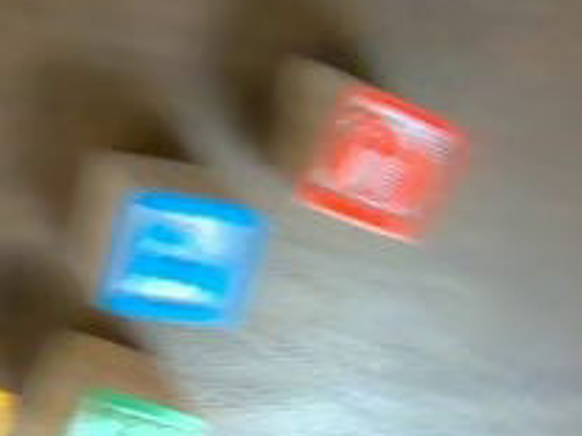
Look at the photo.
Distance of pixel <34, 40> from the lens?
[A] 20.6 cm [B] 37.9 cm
A
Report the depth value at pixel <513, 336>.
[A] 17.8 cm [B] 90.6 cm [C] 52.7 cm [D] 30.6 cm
D
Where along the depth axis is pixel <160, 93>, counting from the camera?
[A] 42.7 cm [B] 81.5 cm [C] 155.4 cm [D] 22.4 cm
D
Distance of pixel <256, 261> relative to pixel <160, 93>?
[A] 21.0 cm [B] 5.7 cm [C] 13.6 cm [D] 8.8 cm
B
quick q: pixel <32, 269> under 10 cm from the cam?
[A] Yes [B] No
B
